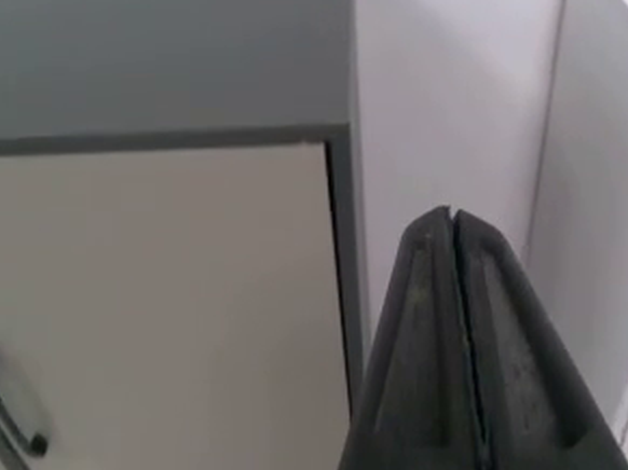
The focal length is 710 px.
What distance separates the surface at (139, 233) from the camera?
Answer:
0.378m
Is the surface at (441, 44) located more distant from the camera compared to the surface at (400, 203)? Reply YES or NO.
Answer:
NO
distance camera the surface at (495, 14)
Answer:
0.583m
Please estimate how far the surface at (400, 203) lies from the surface at (52, 292).
Answer:
0.385m
